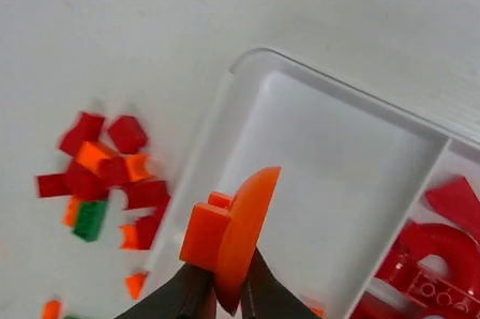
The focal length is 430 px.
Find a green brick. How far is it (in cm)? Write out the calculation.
Pixel: (90, 213)
Edges: (84, 239), (95, 201)
Span in pixels = sqrt((95 - 84)**2 + (239 - 201)**2) = 40 px
Actual span ~ 2.8 cm
Distance = focal length * actual span / span in pixels = 430 * 2.8 / 40 = 30.1 cm
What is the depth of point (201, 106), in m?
0.260
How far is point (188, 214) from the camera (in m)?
0.240
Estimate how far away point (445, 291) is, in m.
0.194
